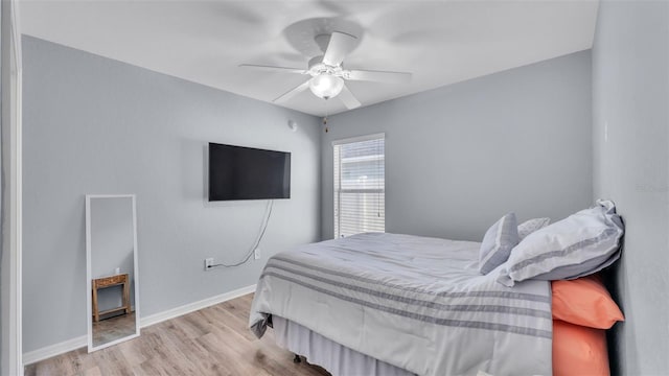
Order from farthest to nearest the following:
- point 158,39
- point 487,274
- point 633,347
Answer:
point 158,39 > point 487,274 > point 633,347

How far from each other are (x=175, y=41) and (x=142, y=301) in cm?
238

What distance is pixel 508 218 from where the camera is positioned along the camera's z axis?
183cm

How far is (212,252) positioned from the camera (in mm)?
3414

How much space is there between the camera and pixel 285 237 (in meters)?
4.20

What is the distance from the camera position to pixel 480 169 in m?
3.18

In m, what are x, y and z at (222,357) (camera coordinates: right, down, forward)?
(-0.86, 1.29, 2.27)

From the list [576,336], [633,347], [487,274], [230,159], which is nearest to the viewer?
[633,347]

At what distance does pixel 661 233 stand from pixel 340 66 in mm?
2103

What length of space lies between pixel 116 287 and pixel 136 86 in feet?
6.20

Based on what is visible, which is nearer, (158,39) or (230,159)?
(158,39)

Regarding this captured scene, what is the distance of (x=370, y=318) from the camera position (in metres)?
1.66

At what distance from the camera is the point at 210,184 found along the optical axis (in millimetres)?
3322

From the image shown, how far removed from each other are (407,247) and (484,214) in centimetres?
110

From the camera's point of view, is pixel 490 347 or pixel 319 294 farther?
pixel 319 294

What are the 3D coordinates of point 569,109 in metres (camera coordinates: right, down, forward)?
(2.11, -0.71, 2.68)

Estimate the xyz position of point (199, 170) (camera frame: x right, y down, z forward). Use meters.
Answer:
(-1.51, -0.19, 3.32)

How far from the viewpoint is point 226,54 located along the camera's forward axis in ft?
8.61

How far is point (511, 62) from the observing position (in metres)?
2.81

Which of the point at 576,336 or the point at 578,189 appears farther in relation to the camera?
the point at 578,189

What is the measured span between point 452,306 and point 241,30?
2294 mm

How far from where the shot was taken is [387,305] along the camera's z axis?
5.29 ft

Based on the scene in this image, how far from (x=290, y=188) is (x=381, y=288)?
274cm
